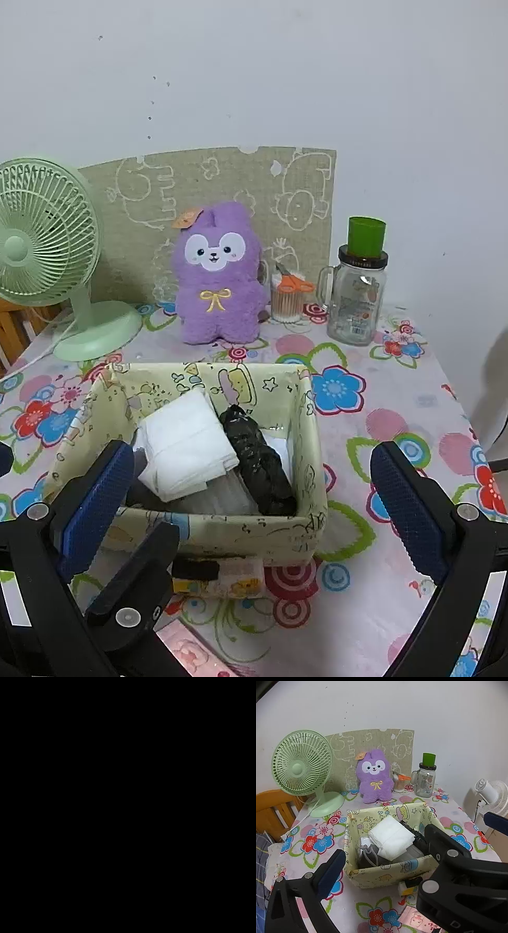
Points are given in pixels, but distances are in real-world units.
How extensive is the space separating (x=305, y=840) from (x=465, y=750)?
86.8cm

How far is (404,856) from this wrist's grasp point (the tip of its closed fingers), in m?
0.114

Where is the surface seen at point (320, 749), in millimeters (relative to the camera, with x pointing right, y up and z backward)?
(-175, 164, -275)

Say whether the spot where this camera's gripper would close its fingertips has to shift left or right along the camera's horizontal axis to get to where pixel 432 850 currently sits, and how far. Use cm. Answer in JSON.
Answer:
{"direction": "right", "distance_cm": 2.5}

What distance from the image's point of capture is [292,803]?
544 millimetres

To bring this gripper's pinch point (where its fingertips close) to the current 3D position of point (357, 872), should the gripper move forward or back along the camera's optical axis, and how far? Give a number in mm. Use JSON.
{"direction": "forward", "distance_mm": 25}

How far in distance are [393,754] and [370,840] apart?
39.6cm

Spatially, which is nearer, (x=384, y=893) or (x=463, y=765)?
(x=384, y=893)

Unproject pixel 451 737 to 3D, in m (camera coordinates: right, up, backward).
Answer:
(0.345, 0.372, -0.468)

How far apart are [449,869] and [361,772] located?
44.9cm

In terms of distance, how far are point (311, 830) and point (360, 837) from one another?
0.195 m

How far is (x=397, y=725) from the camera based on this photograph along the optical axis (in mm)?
430

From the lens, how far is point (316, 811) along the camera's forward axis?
16.70 inches

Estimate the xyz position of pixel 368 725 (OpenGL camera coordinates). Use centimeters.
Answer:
(-6.7, 34.8, -41.8)

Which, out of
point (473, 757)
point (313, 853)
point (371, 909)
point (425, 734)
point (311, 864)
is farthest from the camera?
point (473, 757)

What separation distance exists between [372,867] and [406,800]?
35.7 centimetres

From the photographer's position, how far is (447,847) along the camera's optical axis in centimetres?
7.0

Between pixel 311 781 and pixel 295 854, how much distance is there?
0.758ft

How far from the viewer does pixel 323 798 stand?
449mm

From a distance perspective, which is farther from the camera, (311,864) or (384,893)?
(311,864)

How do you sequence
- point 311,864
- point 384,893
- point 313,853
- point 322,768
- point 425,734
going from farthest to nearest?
point 425,734 > point 322,768 > point 313,853 > point 311,864 > point 384,893

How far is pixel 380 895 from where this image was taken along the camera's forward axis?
199mm

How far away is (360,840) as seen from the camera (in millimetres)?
311

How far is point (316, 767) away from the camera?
0.297 m

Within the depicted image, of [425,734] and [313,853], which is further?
[425,734]

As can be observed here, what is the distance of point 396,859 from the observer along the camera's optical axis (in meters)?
0.218

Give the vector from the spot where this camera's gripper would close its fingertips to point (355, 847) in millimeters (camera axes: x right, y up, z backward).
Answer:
(-70, -37, -108)
